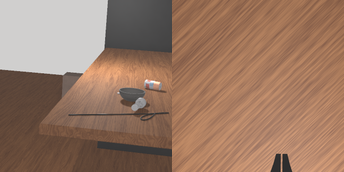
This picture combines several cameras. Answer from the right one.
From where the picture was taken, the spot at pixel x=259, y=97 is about 30.7 centimetres away.
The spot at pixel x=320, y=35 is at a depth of 29.2 centimetres.
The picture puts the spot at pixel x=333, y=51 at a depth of 29.9 centimetres.
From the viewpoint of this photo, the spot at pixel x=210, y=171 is 33.1 centimetres away.
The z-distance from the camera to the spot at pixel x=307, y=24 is 28.6 centimetres.
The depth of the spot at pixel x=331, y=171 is 35.3 centimetres.
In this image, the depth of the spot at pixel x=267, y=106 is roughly 31.2 centimetres.
